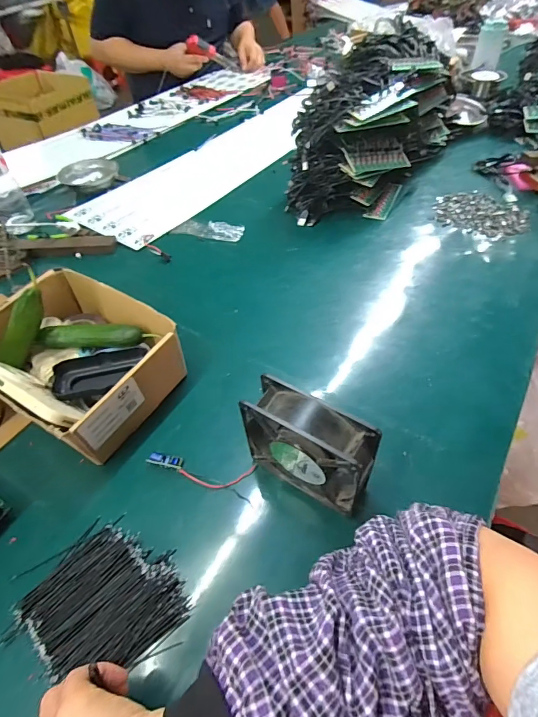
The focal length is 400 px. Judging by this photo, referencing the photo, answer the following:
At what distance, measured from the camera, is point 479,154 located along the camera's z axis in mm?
866

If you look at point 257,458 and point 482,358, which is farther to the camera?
point 482,358

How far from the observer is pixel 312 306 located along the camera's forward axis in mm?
596

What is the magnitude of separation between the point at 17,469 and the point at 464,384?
1.842ft

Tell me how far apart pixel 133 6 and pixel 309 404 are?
4.937 feet

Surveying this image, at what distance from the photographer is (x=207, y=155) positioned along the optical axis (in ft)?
3.070

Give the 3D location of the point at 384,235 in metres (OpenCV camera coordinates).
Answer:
(0.203, -0.217, 0.703)

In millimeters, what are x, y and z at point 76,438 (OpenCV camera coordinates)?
(-191, 79, 395)

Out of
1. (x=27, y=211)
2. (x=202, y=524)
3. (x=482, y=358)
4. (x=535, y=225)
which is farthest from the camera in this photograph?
(x=27, y=211)

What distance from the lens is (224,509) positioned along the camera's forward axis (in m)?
0.411

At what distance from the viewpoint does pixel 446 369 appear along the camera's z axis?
1.656 feet

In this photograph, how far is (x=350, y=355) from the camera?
20.82 inches

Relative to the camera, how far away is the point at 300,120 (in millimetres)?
721

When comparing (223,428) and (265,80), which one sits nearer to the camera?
(223,428)

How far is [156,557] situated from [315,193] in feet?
2.095

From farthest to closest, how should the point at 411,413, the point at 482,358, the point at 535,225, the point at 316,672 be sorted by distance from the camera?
1. the point at 535,225
2. the point at 482,358
3. the point at 411,413
4. the point at 316,672

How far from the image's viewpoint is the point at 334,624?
8.40 inches

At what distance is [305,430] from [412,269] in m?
0.423

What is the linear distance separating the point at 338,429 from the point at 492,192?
0.684 m

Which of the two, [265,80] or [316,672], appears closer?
[316,672]

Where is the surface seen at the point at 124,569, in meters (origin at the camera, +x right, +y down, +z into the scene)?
(-0.133, 0.194, 0.367)

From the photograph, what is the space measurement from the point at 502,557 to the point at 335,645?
112 mm

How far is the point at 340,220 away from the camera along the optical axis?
0.738m
